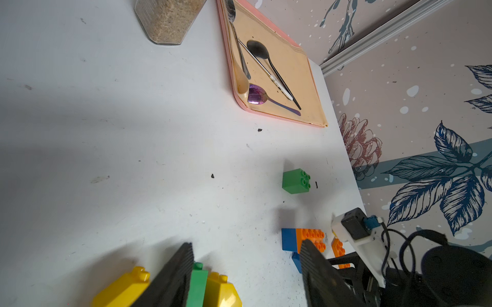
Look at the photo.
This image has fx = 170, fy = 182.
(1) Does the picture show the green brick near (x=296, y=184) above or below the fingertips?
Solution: above
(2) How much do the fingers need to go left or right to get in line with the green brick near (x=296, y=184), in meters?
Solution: right 0.092 m
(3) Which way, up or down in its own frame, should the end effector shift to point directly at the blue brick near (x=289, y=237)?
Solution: down
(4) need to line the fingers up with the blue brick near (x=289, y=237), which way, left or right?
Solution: right
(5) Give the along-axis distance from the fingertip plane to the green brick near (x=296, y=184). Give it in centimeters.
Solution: 18.8 cm
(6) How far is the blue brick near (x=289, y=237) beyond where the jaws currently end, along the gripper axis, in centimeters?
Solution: 12.9 cm
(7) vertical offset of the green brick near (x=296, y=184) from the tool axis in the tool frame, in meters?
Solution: down 0.104 m
